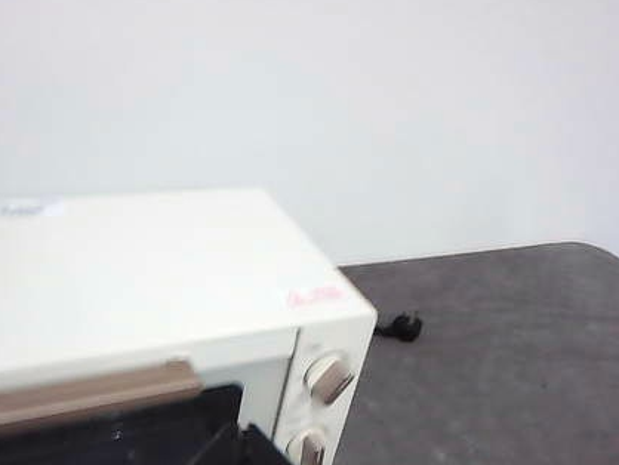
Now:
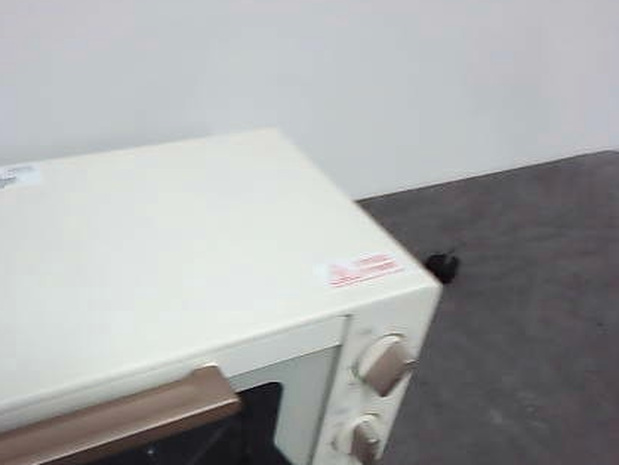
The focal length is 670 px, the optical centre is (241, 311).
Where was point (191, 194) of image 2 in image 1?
[183, 233]
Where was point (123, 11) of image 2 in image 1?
[144, 88]
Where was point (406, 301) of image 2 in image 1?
[349, 324]
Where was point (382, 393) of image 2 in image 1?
[326, 403]
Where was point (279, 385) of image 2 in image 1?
[240, 386]
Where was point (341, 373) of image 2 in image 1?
[293, 384]
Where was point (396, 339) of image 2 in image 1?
[339, 357]
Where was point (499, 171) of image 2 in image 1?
[470, 251]
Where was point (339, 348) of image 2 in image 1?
[292, 360]
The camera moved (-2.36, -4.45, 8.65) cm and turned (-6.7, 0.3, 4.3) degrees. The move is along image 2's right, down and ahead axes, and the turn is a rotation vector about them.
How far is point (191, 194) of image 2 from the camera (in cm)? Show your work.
Same point in image 1: (183, 233)
Lens distortion: small
With the camera's turn undone = (183, 233) rotated by (6.7, -0.3, -4.3) degrees = (169, 157)
Disparity in y = 157 - 194 = -37 px
Pixels from centre = 157 - 311 = -154 px
Depth = (focal length * move down - pixels from centre * move ahead) / disparity = (670 * (-4.45) - (-154) * 8.65) / (-37) = (-2981.5 - (-1332.1)) / (-37) = -1649.4 / (-37) = 44.6 cm
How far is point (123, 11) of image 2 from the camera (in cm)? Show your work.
Same point in image 1: (144, 88)
Lens distortion: small
With the camera's turn undone = (144, 88) rotated by (6.7, -0.3, -4.3) degrees = (115, 5)
Disparity in x = 115 - 123 = -8 px, too small to triangulate
Depth: about 57.9 cm
